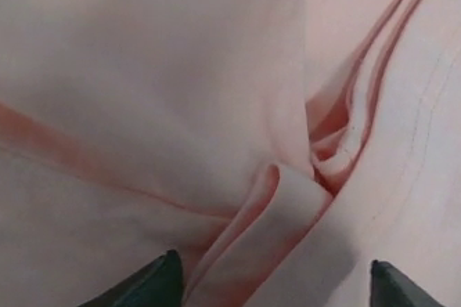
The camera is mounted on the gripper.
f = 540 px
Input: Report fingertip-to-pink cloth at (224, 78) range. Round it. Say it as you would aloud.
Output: Six centimetres.
